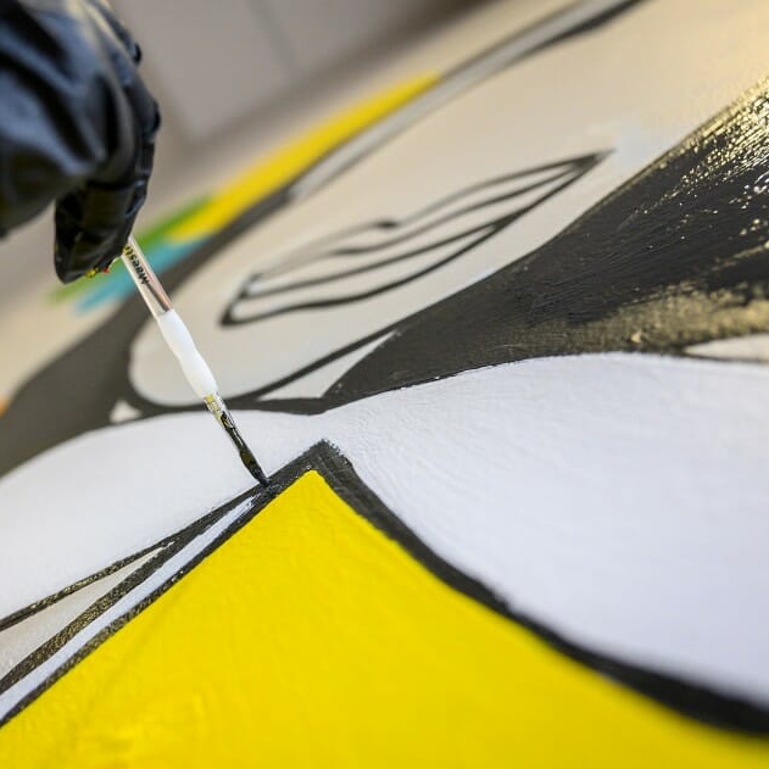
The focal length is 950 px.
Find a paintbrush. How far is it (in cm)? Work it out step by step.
Position in the image: (187, 351)
Endpoints: (127, 241), (266, 485)
Size in pixels = sqrt((266 - 127)**2 + (485 - 241)**2) = 281 px
Physical size ~ 10.0 cm
Distance from the camera = focal length * physical size / size in pixels = 950 * 10.0 / 281 = 33.8 cm
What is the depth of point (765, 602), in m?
0.221
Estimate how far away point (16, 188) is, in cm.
26.6
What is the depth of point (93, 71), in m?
0.269
